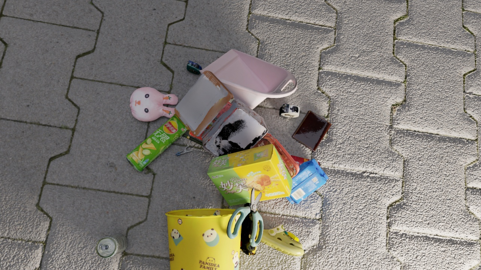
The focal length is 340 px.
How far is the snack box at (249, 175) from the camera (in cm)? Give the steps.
Edges: (215, 185), (287, 168)
Real span ≈ 22.0 cm
Apparent span = √((287 − 215)² + (185 − 168)²) = 74 px
Depth = focal length × real span / apparent span = 340 × 22.0 / 74 = 101.1 cm
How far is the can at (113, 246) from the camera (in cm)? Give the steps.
Edges: (96, 249), (127, 243)
Real span ≈ 9.3 cm
Apparent span = √((127 − 96)² + (249 − 243)²) = 32 px
Depth = focal length × real span / apparent span = 340 × 9.3 / 32 = 98.8 cm
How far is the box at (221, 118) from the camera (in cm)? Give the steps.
Edges: (187, 91), (251, 148)
Real span ≈ 26.2 cm
Apparent span = √((251 − 187)² + (148 − 91)²) = 86 px
Depth = focal length × real span / apparent span = 340 × 26.2 / 86 = 103.6 cm
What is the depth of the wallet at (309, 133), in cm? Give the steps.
Edges: (321, 116), (302, 144)
Real span ≈ 11.8 cm
Apparent span = √((321 − 302)² + (144 − 116)²) = 34 px
Depth = focal length × real span / apparent span = 340 × 11.8 / 34 = 118.0 cm
